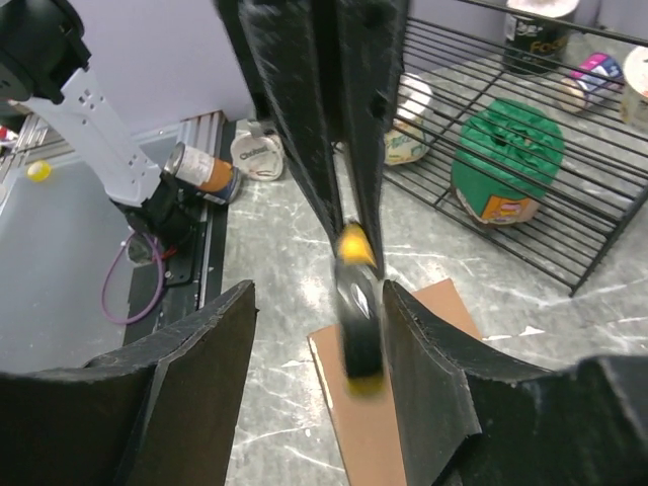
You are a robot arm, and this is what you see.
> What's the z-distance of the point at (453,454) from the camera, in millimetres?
64 millimetres.
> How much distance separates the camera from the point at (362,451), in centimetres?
39.8 centimetres.
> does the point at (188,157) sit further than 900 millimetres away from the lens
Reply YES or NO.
NO.
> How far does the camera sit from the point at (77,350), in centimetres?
62.3 centimetres.
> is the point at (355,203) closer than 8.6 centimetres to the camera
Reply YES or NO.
NO.
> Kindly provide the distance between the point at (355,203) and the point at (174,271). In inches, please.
21.4 inches.
